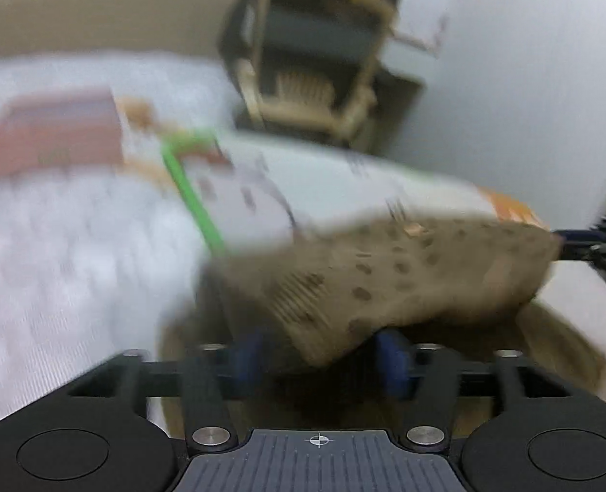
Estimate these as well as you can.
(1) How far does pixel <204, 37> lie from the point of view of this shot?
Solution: Approx. 123.8 centimeters
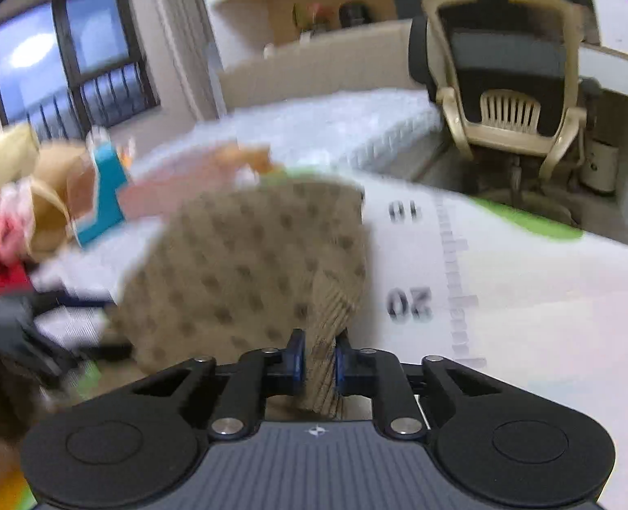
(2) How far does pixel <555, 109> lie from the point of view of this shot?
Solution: Approx. 58.2 centimeters
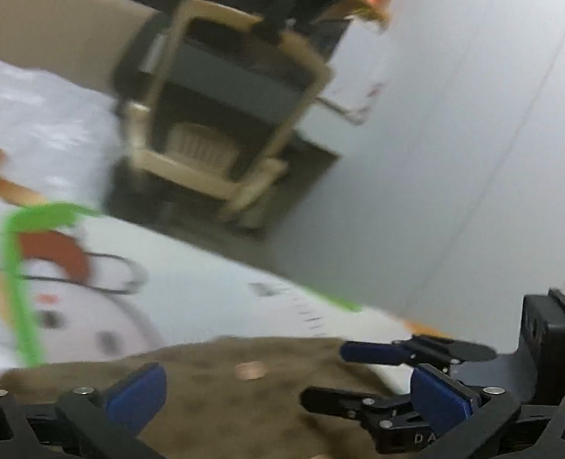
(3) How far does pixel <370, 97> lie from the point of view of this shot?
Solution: Approx. 163.7 centimeters
